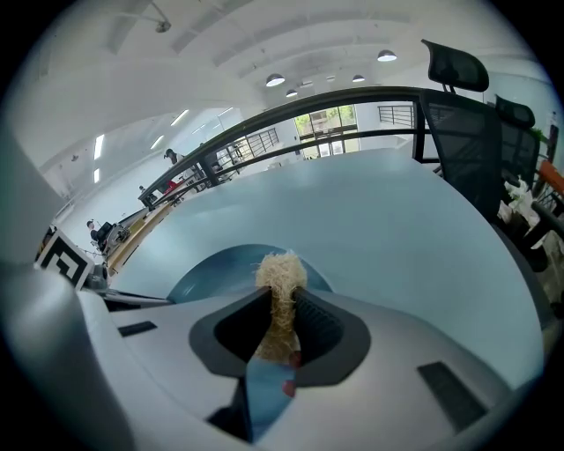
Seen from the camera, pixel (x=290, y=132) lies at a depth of 5.68 m.
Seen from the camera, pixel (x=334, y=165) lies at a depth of 0.41 m.
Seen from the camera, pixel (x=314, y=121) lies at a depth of 5.14 m.
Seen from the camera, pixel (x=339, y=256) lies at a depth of 0.17 m.
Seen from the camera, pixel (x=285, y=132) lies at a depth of 5.70 m.
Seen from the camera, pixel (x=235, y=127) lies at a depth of 0.66 m.
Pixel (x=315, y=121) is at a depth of 5.12 m.
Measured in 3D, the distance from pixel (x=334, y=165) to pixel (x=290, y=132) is 6.61 m.
